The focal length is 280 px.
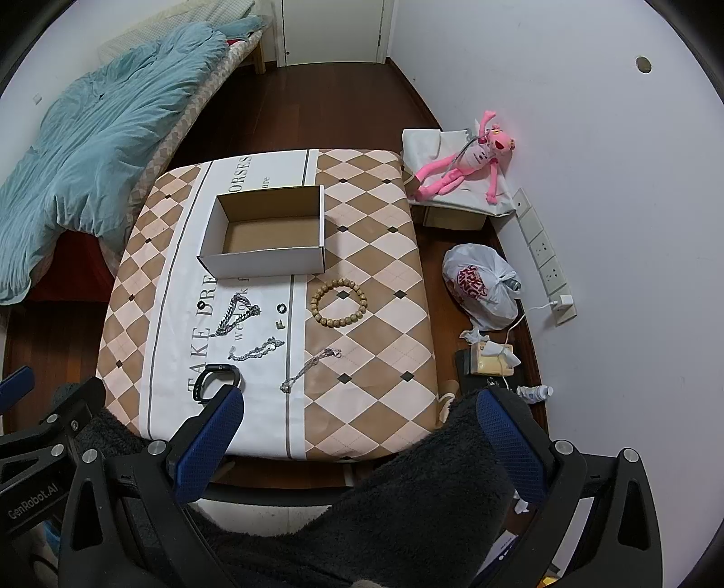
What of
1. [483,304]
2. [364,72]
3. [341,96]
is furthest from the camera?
[364,72]

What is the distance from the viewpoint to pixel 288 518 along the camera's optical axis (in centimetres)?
29.6

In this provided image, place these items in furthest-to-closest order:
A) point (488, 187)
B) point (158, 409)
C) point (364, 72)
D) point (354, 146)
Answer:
point (364, 72), point (354, 146), point (488, 187), point (158, 409)

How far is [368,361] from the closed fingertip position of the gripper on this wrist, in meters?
0.247

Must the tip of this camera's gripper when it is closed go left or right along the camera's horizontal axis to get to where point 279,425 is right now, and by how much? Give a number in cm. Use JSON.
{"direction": "left", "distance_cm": 10.5}

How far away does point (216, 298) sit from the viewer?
15.40 inches

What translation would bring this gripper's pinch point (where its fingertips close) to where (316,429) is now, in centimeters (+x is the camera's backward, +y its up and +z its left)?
(-20.5, -12.1, 5.8)

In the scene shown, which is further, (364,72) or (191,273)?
(364,72)

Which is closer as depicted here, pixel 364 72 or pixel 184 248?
pixel 184 248

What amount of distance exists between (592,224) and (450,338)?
557 millimetres

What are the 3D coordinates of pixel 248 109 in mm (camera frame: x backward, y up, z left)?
(-1338, 1263, 709)

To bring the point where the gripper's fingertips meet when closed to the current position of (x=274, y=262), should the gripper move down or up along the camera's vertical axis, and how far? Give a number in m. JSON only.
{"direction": "up", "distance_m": 0.100}

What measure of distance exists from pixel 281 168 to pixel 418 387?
0.484m

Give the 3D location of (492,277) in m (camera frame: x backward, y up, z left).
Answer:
(-0.747, 0.090, -0.388)

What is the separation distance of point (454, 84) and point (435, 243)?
82.3 cm

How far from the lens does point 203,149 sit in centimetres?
116.6

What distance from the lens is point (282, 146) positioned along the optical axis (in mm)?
1182

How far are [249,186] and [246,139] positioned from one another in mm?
1042

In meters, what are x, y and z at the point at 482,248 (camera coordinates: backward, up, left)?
(-0.848, 0.195, -0.406)

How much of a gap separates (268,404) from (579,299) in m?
0.750

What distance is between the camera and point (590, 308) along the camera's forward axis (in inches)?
20.81

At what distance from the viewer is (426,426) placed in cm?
34.4

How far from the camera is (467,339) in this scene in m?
0.849

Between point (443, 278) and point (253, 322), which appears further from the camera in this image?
point (443, 278)

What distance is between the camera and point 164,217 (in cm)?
44.6

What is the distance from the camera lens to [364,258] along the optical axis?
0.434 meters

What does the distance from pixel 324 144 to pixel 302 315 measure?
115.7cm
